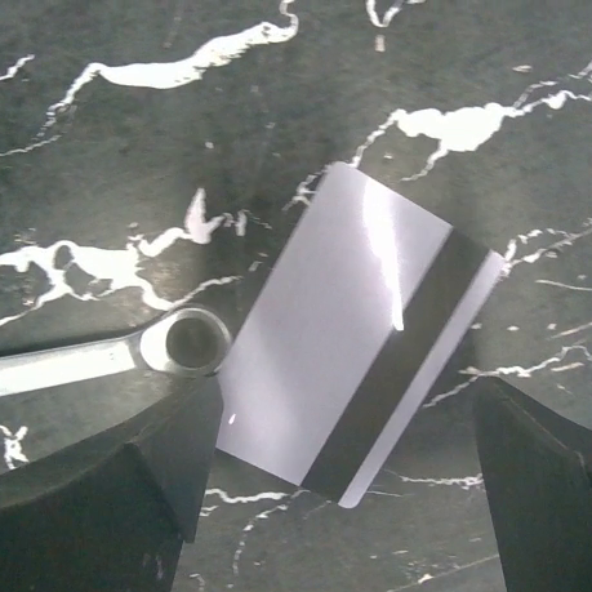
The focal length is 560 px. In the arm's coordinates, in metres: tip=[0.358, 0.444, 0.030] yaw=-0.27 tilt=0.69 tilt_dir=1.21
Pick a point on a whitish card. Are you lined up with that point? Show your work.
Whitish card: pixel (354, 361)
Spot straight below the gripper: (343, 379)
Offset right in the image ≈ 0.003 m
Offset up in the image ≈ 0.005 m
Image right, in the arm's axes = (cos(yaw), sin(yaw)) = (cos(-0.27), sin(-0.27)) = (0.964, -0.267)
Image up, in the arm's axes = (-sin(yaw), cos(yaw)) = (0.267, 0.964)
Move = offset right × image right + offset up × image up = 0.003 × (0.964, -0.267) + 0.005 × (0.267, 0.964) = (0.004, 0.004) m
New position = tip + move = (0.358, 0.444) + (0.004, 0.004) = (0.362, 0.448) m
Length of the move = √(0.004² + 0.004²) = 0.006 m
Lined up (within 0.02 m)? 0.006 < 0.02, so yes
